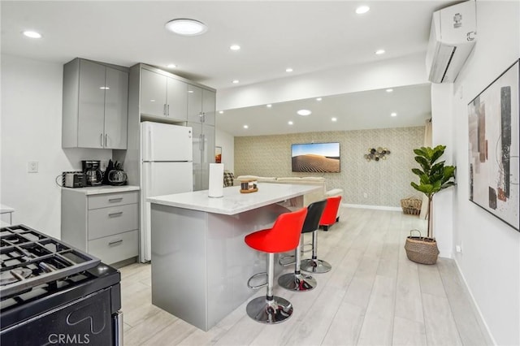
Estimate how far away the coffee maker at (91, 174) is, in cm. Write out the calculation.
Opposite edges: (92, 160), (92, 185)
Real size ≈ 33.8 cm
Apparent size = 185 - 160 = 25 px
Focal length ≈ 270 px
Depth = focal length · real size / apparent size = 270 · 33.8 / 25 = 365.0 cm
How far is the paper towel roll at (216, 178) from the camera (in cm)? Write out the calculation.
Opposite edges: (216, 163), (215, 197)
Real size ≈ 29.9 cm
Apparent size = √((216 - 215)² + (197 - 163)²) = 34 px
Depth = focal length · real size / apparent size = 270 · 29.9 / 34 = 237.4 cm
